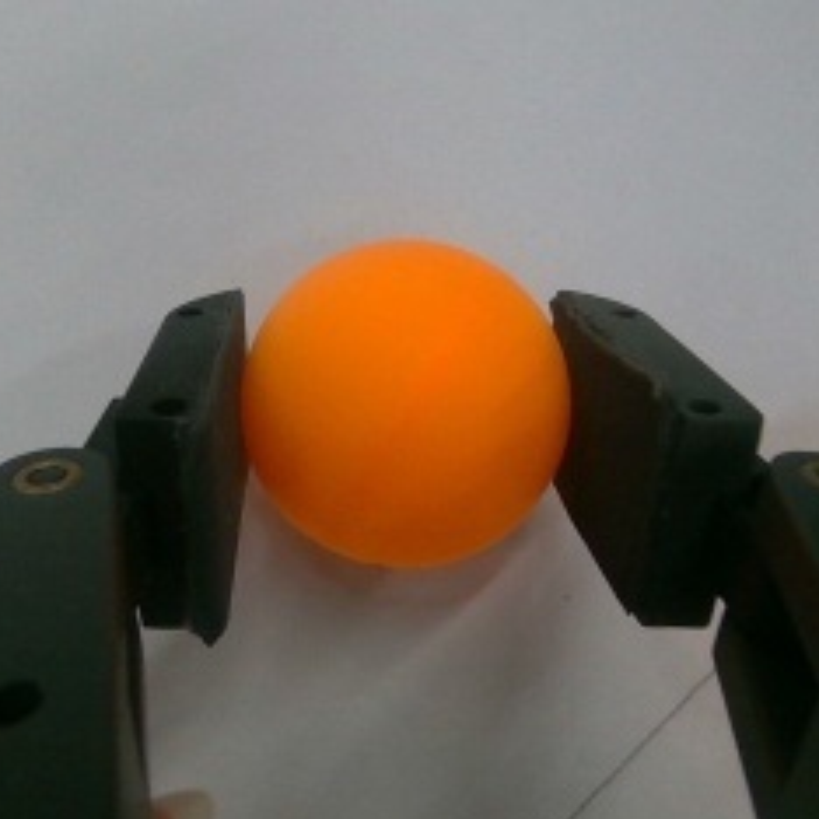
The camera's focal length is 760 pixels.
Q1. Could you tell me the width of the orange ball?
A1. about 3.9 cm

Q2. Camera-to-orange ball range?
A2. about 8.3 cm

